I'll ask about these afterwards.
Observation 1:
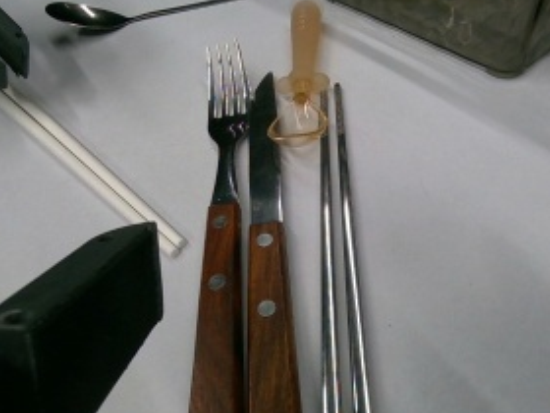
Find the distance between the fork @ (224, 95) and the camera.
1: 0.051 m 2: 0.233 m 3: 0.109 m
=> 2
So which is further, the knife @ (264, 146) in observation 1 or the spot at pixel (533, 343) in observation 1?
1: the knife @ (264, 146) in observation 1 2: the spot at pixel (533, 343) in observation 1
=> 1
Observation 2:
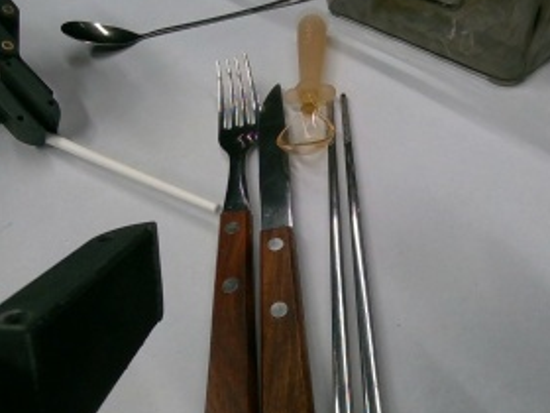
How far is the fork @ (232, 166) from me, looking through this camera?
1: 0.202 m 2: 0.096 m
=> 1
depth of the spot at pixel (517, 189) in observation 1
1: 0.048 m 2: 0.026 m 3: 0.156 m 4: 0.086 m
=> 3
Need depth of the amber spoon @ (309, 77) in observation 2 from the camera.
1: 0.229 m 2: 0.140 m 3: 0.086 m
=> 1
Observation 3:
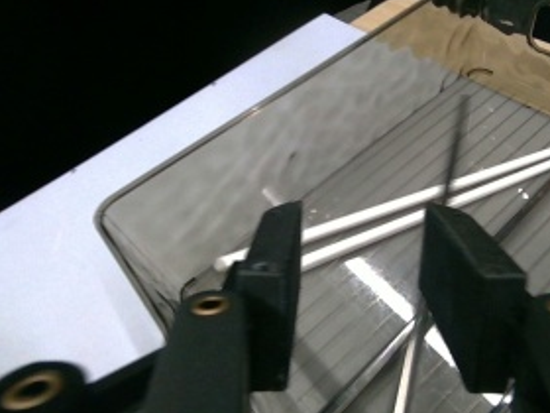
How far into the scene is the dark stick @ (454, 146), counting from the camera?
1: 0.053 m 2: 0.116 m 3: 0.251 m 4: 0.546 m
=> 3
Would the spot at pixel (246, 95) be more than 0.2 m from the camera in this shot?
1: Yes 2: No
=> 1
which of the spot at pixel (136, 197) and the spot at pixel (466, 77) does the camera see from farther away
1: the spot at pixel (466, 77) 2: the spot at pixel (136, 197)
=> 1
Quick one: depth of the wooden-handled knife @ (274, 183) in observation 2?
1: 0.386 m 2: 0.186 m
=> 2
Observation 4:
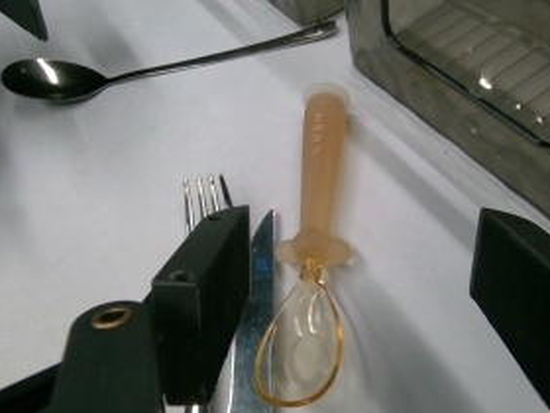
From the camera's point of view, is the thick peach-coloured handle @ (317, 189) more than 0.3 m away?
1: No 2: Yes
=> 1
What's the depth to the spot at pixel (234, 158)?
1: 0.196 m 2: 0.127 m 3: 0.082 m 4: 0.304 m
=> 1
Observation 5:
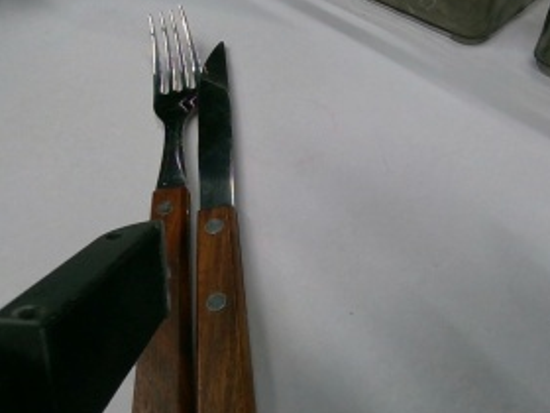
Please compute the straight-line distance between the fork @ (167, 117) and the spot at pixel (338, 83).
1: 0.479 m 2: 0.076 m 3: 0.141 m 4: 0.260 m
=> 2
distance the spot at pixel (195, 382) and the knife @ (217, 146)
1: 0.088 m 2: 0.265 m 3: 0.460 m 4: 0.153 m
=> 1
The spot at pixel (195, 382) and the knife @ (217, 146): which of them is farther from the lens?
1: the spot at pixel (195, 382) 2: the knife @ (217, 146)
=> 2
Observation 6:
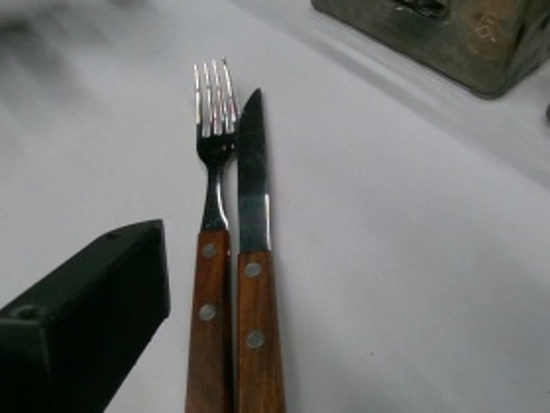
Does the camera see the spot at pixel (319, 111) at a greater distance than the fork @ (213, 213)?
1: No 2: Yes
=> 2
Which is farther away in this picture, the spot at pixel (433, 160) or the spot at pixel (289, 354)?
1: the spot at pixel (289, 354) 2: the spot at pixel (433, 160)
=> 2
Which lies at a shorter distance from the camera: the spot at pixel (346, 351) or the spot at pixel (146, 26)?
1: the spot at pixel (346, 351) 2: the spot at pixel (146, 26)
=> 1
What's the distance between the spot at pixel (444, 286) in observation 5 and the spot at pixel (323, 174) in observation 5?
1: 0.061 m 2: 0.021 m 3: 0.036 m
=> 1
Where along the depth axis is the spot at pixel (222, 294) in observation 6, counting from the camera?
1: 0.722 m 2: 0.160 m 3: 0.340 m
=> 2
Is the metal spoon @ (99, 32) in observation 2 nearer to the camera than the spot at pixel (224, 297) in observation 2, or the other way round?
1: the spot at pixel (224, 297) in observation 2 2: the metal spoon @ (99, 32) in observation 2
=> 1
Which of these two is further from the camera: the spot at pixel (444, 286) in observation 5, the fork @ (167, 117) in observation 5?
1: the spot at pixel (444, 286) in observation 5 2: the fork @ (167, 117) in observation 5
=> 2
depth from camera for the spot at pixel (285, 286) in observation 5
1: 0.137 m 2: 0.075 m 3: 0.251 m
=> 1
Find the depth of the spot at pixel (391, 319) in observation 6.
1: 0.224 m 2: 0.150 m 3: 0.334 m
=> 2
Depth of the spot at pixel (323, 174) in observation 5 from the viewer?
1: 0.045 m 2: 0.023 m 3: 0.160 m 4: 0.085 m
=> 3
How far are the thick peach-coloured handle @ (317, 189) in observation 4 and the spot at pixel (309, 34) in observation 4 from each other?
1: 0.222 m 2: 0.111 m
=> 2
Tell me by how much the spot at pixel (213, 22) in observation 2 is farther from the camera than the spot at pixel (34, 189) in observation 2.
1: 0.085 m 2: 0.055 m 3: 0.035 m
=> 1
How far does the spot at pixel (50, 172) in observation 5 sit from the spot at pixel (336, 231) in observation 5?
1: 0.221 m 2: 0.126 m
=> 2
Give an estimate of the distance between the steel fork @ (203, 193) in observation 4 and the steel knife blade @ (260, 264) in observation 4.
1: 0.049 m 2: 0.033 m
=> 1
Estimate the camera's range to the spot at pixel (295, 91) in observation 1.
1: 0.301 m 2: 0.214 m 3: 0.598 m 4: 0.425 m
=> 2
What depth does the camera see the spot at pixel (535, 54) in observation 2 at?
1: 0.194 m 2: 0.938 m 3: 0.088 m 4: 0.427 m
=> 1
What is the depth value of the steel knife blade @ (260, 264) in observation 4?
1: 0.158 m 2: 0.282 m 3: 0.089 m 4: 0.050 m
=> 1
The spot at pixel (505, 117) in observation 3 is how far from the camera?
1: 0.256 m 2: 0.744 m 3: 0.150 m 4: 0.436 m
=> 1
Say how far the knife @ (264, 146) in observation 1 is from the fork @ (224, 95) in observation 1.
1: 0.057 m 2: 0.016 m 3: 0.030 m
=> 1
